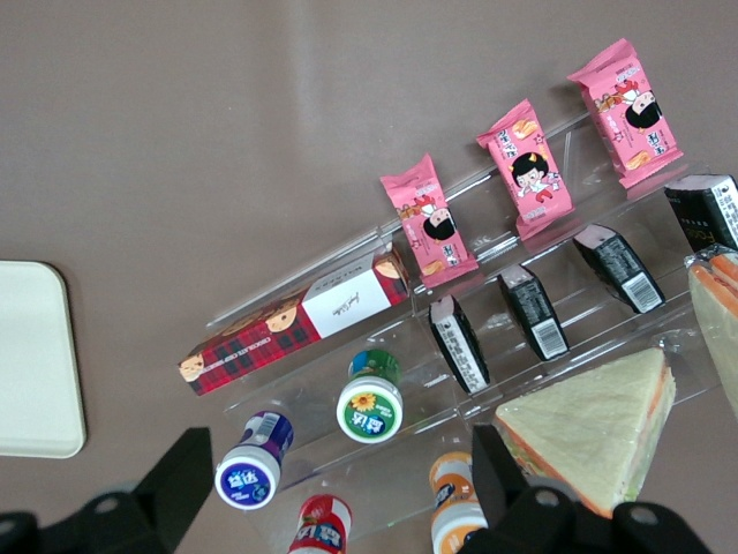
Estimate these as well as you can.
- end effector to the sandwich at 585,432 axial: 15.2 centimetres.
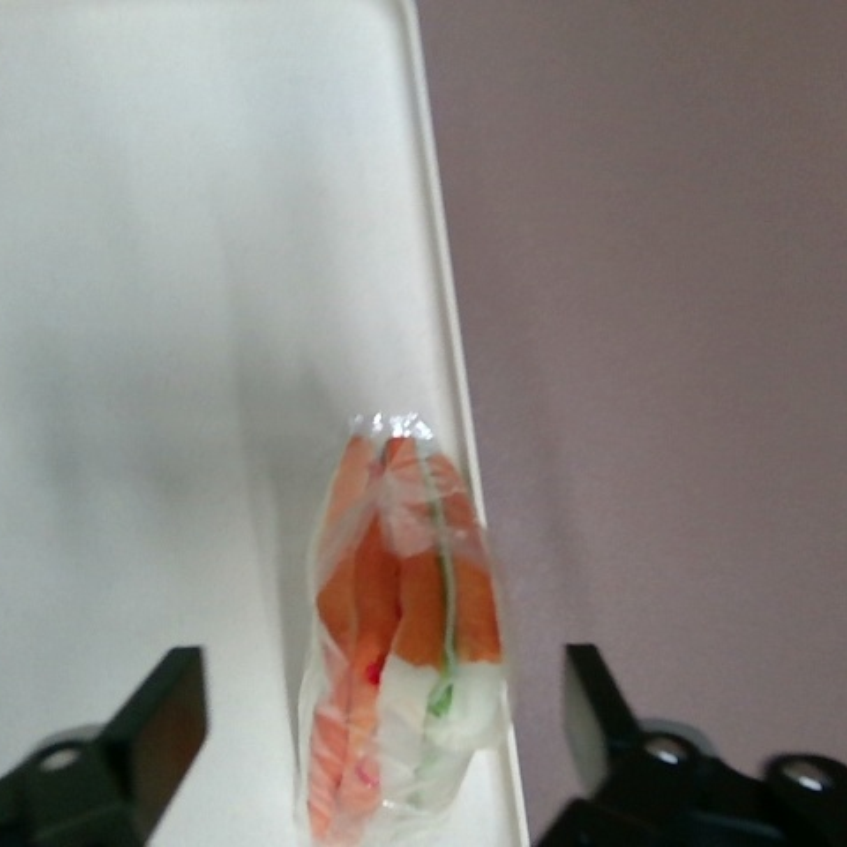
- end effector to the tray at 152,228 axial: 11.4 centimetres.
